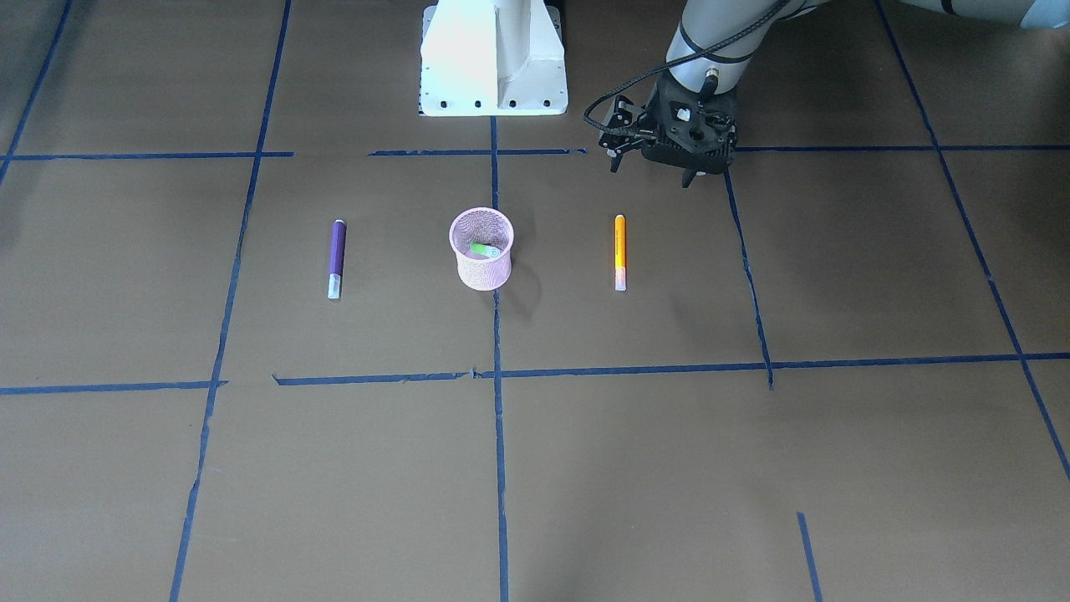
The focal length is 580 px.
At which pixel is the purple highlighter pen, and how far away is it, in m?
(338, 253), 0.892 m
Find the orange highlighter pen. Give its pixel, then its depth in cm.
(619, 224), 93.6 cm
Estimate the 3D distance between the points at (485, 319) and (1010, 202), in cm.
93.6
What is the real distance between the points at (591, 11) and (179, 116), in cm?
78.4
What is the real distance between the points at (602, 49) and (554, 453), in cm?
77.1
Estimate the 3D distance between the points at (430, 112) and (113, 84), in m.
0.562
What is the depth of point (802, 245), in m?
0.952
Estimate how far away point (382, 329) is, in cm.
85.2
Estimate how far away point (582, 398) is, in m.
0.821
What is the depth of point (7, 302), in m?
0.843
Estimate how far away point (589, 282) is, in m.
0.897
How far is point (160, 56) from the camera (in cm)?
105.0
